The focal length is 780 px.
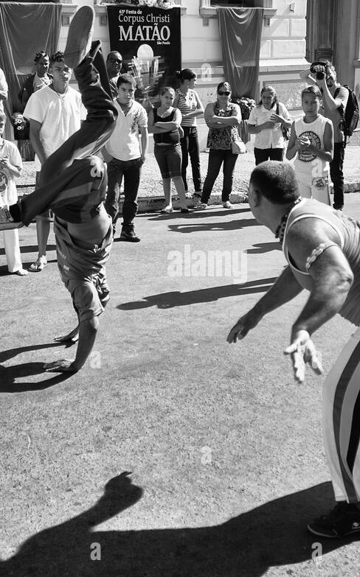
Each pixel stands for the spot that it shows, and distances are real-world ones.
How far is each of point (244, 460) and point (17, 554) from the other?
145 centimetres

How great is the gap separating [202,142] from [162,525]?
13.2 m

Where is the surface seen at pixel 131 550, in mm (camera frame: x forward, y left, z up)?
(3798, 234, -1275)

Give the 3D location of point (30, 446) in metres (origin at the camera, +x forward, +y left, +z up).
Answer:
(4.80, 0.91, -0.97)

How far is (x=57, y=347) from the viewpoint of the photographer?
643cm

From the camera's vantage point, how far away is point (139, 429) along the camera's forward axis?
4996mm

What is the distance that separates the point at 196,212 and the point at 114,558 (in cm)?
857

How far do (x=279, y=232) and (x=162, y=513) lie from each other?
1.59 metres

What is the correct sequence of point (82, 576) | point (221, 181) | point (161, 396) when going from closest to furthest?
point (82, 576)
point (161, 396)
point (221, 181)

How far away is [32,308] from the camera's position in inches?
292

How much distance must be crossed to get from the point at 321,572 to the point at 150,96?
13064 millimetres

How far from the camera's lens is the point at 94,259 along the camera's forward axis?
5720mm

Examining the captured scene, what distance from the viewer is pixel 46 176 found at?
5201mm

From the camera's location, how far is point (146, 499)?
4232mm

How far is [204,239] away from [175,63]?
6857 millimetres

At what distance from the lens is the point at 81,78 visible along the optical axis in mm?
5434

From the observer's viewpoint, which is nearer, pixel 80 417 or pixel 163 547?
pixel 163 547

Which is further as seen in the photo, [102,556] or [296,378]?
[102,556]

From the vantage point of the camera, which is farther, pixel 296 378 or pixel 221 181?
pixel 221 181

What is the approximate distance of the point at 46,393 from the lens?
557cm

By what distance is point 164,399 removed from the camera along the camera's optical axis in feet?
17.8

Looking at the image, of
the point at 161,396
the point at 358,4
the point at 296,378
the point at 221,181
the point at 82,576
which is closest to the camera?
the point at 296,378

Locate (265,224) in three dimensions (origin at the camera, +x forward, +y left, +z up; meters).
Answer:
(3.86, -0.42, 0.32)
